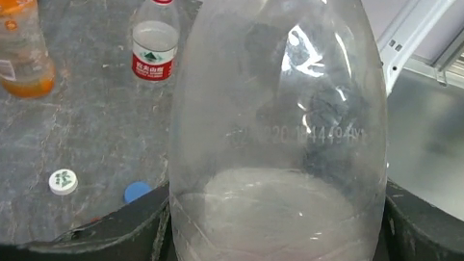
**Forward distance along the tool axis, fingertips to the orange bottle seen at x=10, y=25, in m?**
Approximately 0.256 m

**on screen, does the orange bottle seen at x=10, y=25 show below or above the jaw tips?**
Above

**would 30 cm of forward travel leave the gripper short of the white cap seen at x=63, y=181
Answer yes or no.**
No

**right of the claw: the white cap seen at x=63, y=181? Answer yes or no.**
No

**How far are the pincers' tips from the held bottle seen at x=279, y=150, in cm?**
Approximately 7.3 cm

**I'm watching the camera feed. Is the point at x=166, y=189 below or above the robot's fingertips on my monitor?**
Below

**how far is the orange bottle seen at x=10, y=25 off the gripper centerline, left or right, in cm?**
30.1 cm left

